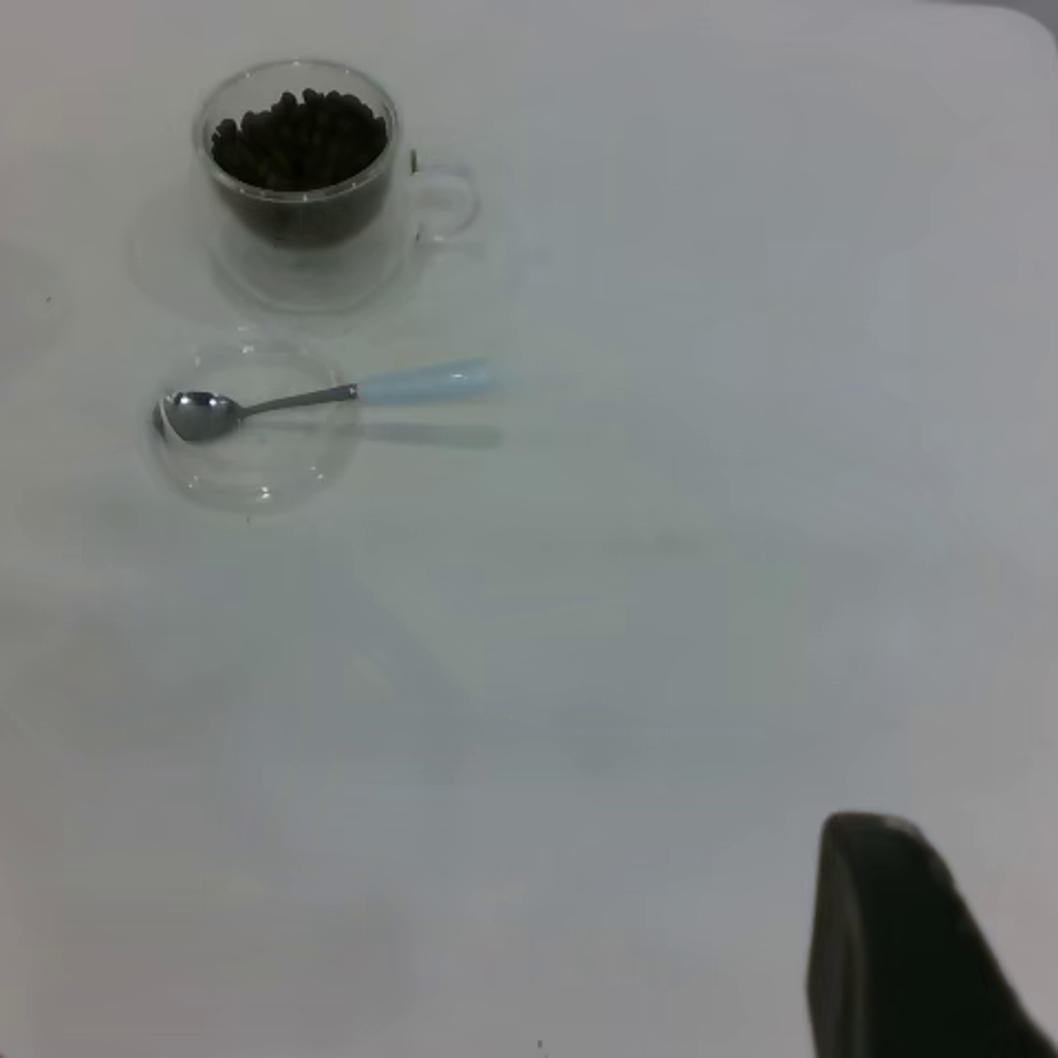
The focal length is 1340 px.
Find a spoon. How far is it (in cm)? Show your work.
Position in the image: (203, 417)
Edges: (164, 420), (493, 384)
Apparent size = sqrt((493 - 164)^2 + (420 - 384)^2) = 331 px
Physical size ≈ 14.4 cm
Depth = focal length * physical size / apparent size = 1340 * 14.4 / 331 = 58.3 cm
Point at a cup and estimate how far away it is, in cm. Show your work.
Position in the image: (305, 252)
Edges: (213, 90), (393, 274)
Apparent size = sqrt((393 - 213)^2 + (274 - 90)^2) = 257 px
Physical size ≈ 11.2 cm
Depth = focal length * physical size / apparent size = 1340 * 11.2 / 257 = 58.4 cm
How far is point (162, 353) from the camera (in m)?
0.60
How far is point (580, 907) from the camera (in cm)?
47.5
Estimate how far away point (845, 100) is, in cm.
69.3
